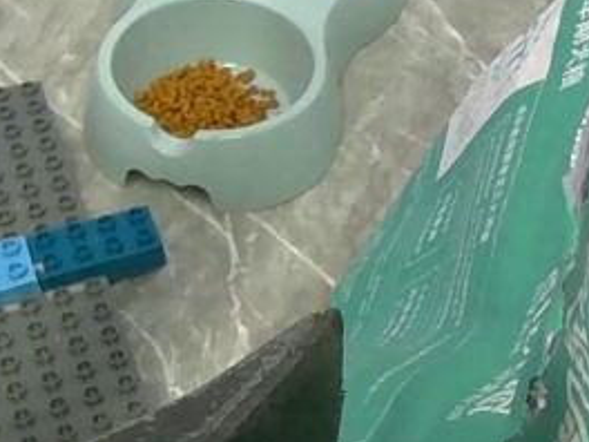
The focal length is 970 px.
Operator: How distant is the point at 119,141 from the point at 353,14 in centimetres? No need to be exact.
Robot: 19
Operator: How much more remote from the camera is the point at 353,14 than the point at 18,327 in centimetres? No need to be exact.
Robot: 14
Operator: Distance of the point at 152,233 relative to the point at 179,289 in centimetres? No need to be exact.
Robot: 4
